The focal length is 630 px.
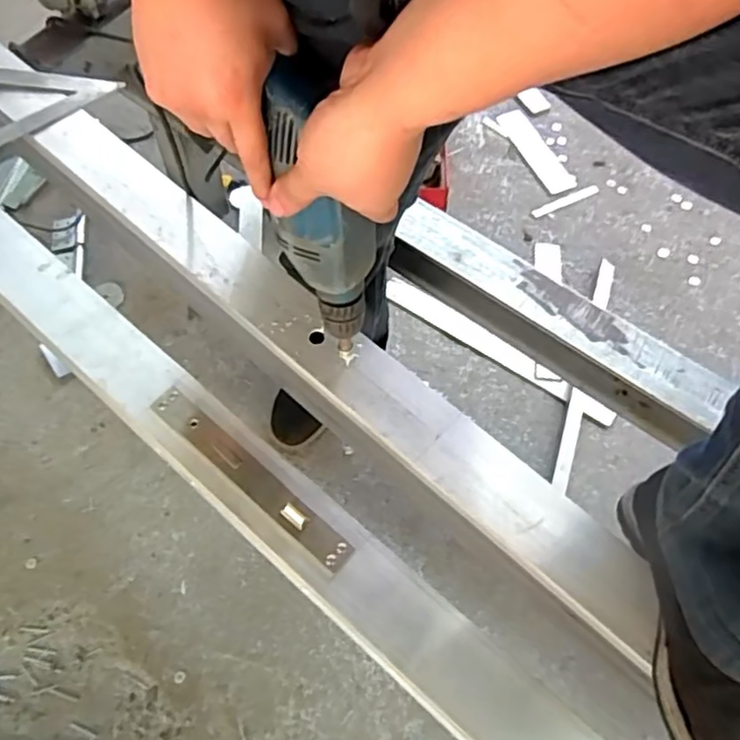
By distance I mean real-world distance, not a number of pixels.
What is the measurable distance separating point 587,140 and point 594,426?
0.68 metres

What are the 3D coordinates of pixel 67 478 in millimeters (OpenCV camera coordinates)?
(-549, 197, 1075)

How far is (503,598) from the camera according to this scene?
3.268 ft

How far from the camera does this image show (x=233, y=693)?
36.85 inches

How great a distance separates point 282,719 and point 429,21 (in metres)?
0.96

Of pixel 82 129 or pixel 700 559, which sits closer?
pixel 700 559

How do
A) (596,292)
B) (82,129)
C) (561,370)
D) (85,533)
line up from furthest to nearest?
(596,292), (85,533), (561,370), (82,129)

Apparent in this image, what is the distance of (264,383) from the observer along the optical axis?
1.17 metres

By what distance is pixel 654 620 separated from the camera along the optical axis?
0.53 m

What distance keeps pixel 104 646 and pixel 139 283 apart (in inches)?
27.85

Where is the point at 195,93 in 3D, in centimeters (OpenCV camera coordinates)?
(-10.9, -16.9, 39.5)

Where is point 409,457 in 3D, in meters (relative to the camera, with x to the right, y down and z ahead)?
(0.035, 0.082, 0.578)

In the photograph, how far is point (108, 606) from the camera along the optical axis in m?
0.99

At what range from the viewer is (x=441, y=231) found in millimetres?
912

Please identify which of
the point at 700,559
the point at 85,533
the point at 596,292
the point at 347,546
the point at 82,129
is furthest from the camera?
the point at 596,292

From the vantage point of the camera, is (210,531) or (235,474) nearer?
(235,474)

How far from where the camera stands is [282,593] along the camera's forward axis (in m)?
1.01

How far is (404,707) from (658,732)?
0.37 meters

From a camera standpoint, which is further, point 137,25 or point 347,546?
point 347,546

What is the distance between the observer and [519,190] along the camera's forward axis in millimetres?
1436

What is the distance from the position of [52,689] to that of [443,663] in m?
0.78

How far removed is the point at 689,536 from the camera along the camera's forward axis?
1.538ft

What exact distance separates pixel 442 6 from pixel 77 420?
1030mm
